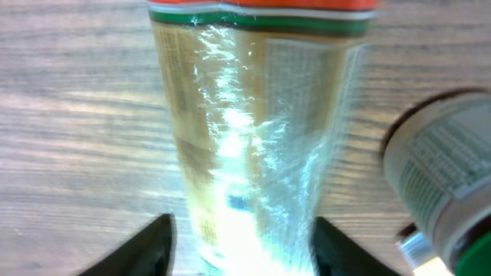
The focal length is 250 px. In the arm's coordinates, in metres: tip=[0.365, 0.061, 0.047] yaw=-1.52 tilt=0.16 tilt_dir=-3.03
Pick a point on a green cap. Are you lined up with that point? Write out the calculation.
Green cap: pixel (474, 261)
Spot straight below the gripper: (242, 159)
Error right in the picture ≈ 0.075 m
Error up in the picture ≈ 0.003 m
Picture right, in the arm's axes = (cos(yaw), sin(yaw)) = (cos(-1.52), sin(-1.52)) = (0.051, -0.999)
Picture up, in the arm's axes = (-sin(yaw), cos(yaw)) = (0.999, 0.051)
Move = error right × picture right + error up × picture up = 0.075 × (0.051, -0.999) + 0.003 × (0.999, 0.051) = (0.007, -0.075) m
New position = tip + move = (0.365, 0.061) + (0.007, -0.075) = (0.372, -0.014) m
Distance to move = √(0.007² + (-0.075)²) = 0.075 m
Lined up (within 0.02 m)? 0.075 ≥ 0.02, so no
